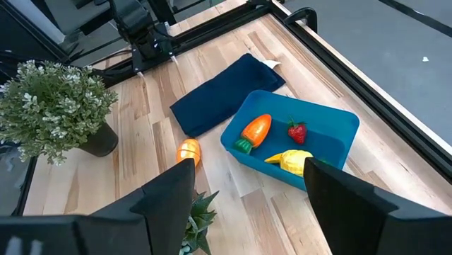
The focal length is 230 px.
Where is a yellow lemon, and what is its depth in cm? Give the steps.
Location: (290, 160)
Endpoints: (284, 169), (292, 149)
Apparent size = sqrt((292 - 284)^2 + (169 - 149)^2) = 22 px
Physical size: about 3.3 cm
Distance from the camera = focal length * physical size / apparent size = 230 * 3.3 / 22 = 34.5 cm
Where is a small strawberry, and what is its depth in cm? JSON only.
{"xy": [296, 132], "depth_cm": 38.8}
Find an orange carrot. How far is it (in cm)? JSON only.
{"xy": [256, 131], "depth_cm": 40.3}
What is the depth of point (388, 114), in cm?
37.7
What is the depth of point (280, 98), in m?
0.397
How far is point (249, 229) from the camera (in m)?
0.347
